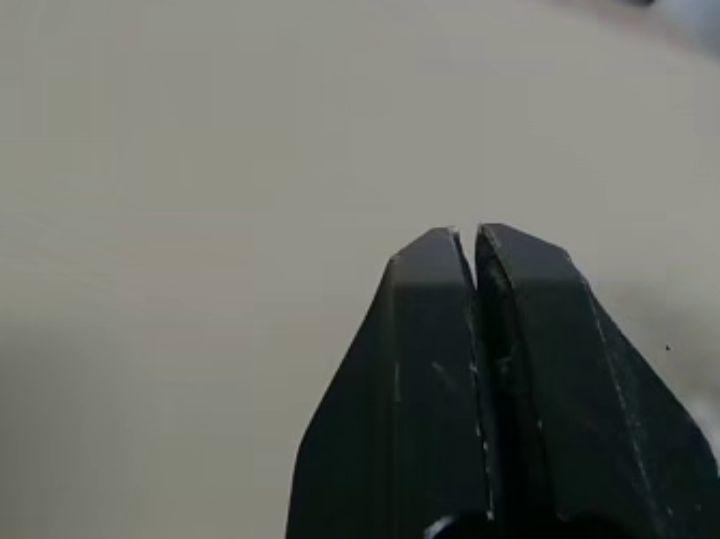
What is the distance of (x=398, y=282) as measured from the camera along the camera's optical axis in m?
0.080

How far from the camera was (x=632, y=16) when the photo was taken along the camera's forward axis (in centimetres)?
73.8

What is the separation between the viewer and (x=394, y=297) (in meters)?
0.077

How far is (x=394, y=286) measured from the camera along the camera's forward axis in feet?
0.258

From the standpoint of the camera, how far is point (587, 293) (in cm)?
7.8

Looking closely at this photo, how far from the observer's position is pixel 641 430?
0.217ft

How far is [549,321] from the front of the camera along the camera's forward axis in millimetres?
74

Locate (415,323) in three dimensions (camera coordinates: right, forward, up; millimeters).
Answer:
(5, 73, -4)

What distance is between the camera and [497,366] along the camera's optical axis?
75mm

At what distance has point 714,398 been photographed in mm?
261
